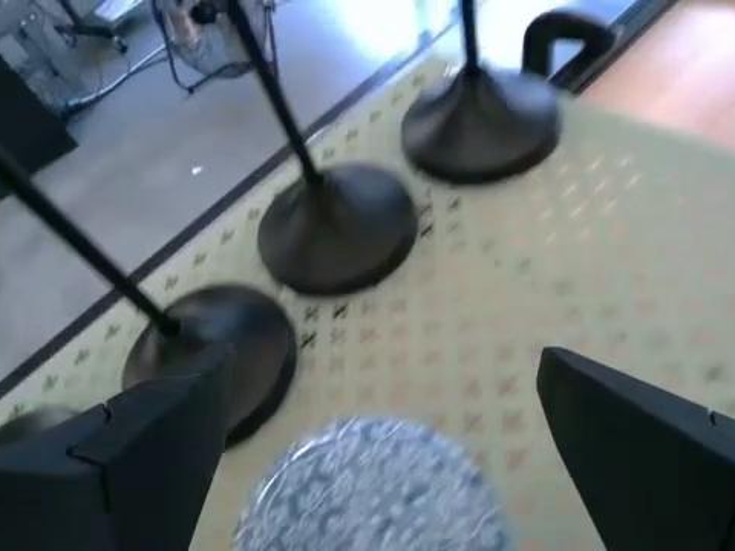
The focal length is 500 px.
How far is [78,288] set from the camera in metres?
1.654

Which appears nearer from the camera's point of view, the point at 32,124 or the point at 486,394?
the point at 486,394

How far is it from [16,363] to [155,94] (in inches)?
57.51

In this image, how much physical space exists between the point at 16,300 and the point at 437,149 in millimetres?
1971

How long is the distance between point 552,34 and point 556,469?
0.437m

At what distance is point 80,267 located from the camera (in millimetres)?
1717

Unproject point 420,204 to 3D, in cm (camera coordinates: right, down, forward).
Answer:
(2.1, -2.9, 20.4)

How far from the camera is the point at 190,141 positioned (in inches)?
80.89

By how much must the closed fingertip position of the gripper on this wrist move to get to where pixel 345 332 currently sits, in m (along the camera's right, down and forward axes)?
(-0.012, 0.000, 0.068)

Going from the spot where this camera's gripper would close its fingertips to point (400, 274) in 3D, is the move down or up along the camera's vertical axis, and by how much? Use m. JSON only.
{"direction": "up", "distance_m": 0.020}

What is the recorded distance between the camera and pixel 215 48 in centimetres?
222.5

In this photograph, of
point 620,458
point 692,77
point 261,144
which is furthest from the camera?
point 261,144

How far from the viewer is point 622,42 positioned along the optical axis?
1.459 ft

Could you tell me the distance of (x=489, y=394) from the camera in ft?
0.502

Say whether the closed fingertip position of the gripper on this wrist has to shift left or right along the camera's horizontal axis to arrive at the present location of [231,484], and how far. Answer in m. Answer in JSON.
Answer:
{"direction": "left", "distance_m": 0.047}

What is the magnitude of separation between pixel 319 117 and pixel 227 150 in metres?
0.390

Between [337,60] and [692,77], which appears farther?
[337,60]

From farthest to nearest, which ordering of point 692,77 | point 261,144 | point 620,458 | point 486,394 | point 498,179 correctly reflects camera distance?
point 261,144, point 692,77, point 498,179, point 486,394, point 620,458

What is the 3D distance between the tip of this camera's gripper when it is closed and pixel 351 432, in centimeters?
2.0

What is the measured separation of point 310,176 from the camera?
18.5 cm

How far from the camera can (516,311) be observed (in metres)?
0.167

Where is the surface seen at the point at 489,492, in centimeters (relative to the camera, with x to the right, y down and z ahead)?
(2.6, 4.6, 10.6)

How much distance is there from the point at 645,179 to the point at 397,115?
111mm

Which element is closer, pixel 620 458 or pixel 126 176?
pixel 620 458

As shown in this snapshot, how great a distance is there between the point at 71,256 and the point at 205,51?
1.134 meters

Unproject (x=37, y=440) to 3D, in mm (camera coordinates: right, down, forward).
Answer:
(-43, 22, 62)

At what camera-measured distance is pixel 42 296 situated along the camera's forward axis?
1677mm
